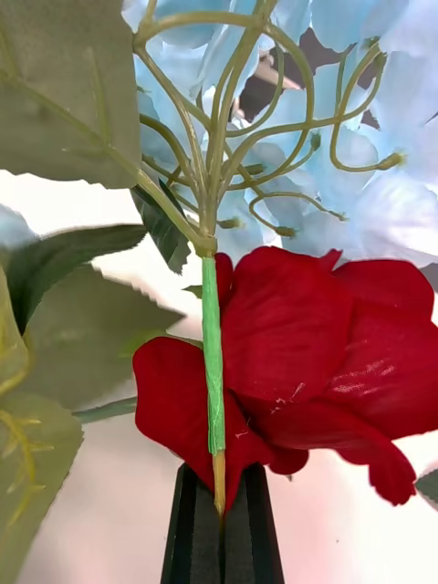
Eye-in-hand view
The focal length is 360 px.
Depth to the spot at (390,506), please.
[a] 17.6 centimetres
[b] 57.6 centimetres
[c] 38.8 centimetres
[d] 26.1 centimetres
a
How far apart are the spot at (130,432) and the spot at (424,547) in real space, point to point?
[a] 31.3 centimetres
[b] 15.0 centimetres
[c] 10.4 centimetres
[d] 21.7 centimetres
b
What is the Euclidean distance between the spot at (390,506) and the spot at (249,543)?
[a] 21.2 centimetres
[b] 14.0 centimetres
b
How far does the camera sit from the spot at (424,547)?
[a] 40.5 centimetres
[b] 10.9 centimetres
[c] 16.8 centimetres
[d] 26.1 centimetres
c
